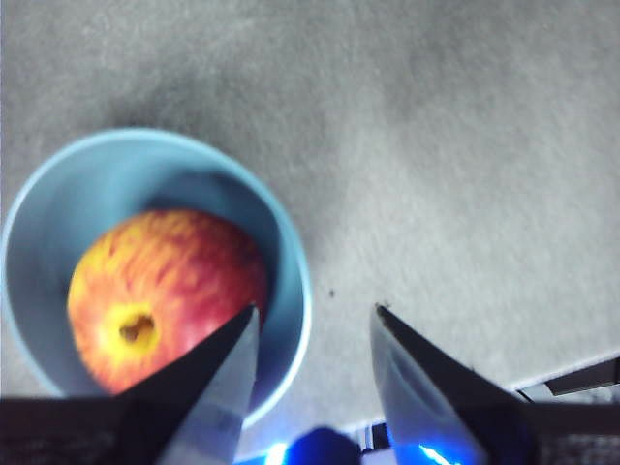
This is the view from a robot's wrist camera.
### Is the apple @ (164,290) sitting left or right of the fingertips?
left

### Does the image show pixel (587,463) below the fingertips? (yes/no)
Yes

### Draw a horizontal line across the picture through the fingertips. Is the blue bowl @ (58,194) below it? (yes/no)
No

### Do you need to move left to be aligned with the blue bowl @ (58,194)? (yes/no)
Yes

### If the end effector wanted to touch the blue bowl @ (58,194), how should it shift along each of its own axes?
Left by 9.9 cm, up by 2.5 cm, forward by 4.7 cm

